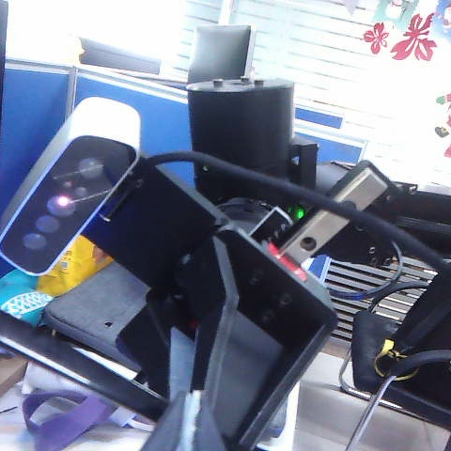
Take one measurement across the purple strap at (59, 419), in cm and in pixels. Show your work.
Physical size ≈ 10.0 cm
Opposite edges: (26, 421), (106, 418)
Apparent size = √((106 - 26)² + (421 - 418)²) = 80 px
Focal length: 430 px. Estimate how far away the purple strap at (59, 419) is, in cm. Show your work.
Depth = focal length × physical size / apparent size = 430 × 10.0 / 80 = 53.8 cm
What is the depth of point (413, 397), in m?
1.323
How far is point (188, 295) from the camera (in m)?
0.162
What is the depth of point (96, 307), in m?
0.721
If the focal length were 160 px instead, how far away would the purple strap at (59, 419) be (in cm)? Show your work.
Depth = focal length × physical size / apparent size = 160 × 10.0 / 80 = 20.0 cm
